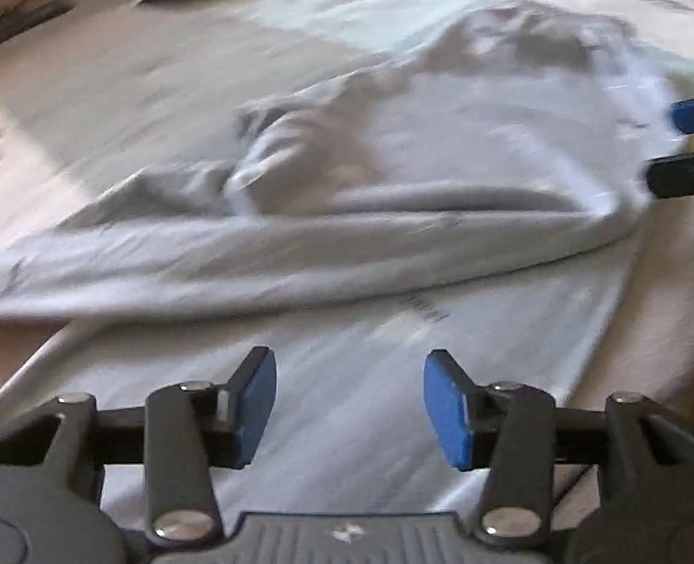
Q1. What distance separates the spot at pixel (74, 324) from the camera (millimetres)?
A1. 213

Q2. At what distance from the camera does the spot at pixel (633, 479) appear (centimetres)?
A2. 6.8

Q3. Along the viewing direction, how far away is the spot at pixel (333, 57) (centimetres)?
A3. 40.6

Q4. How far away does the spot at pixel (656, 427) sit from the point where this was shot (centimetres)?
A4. 8.4

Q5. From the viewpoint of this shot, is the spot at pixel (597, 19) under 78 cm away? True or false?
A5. True.

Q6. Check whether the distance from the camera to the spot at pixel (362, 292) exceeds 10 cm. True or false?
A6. True.

